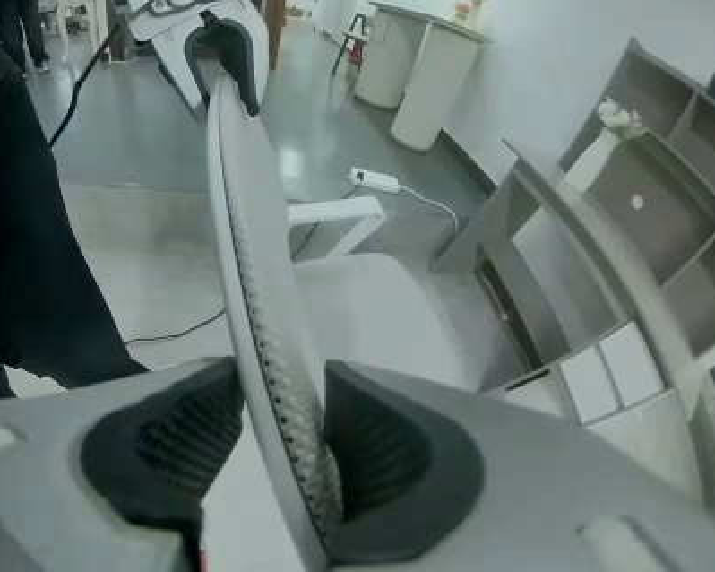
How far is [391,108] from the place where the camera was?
1912 mm

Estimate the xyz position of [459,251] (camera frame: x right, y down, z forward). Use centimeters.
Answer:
(50.5, -15.4, 134.2)

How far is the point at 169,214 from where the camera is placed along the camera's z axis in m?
0.856

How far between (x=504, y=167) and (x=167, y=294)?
1.819m

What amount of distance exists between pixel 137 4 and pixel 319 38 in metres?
5.253

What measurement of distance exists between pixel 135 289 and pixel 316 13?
6.588 metres

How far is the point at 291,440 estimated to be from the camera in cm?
9.4

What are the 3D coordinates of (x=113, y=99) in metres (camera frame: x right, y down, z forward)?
(-1.428, -1.088, 0.930)

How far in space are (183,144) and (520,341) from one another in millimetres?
1924

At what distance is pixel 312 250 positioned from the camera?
119.1 cm

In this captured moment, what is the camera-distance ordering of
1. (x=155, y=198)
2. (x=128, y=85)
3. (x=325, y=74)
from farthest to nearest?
(x=325, y=74), (x=128, y=85), (x=155, y=198)

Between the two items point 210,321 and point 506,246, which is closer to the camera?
point 210,321

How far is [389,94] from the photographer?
180.1cm

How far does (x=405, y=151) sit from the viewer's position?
152.9 centimetres

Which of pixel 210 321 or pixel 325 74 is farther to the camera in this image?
pixel 325 74

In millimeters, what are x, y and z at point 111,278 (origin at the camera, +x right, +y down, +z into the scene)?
(-972, 18, 810)

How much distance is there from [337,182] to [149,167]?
32.09 inches

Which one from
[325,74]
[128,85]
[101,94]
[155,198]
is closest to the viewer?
[155,198]

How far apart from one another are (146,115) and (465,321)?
6.499ft

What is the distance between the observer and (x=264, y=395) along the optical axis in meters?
0.098

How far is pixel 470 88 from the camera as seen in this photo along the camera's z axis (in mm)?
1503

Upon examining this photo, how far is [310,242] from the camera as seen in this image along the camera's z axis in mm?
1159
